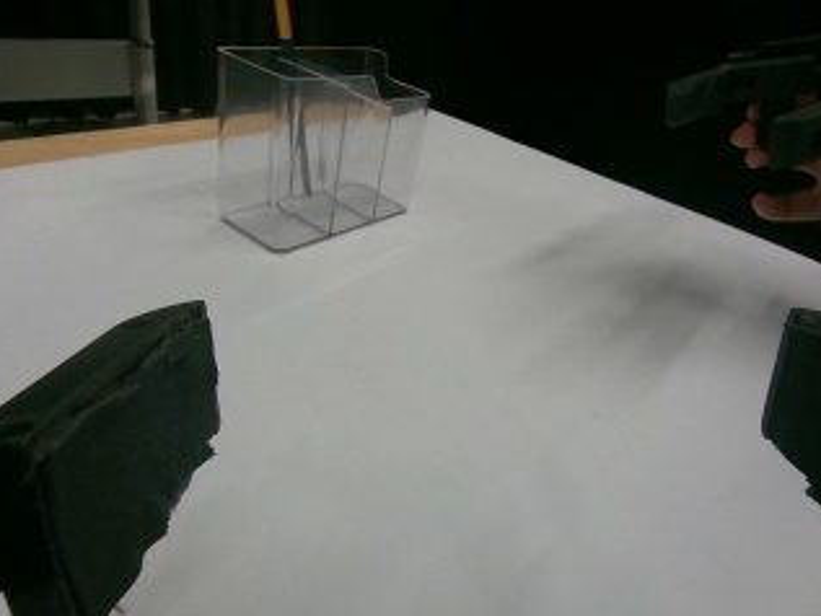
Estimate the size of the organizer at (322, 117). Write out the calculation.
Actual size ≈ 13.0 cm
Opposite edges: (218, 148), (418, 148)
Apparent size = 418 − 218 = 200 px
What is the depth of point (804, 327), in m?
0.078
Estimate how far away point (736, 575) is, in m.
0.210
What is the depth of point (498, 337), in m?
0.307
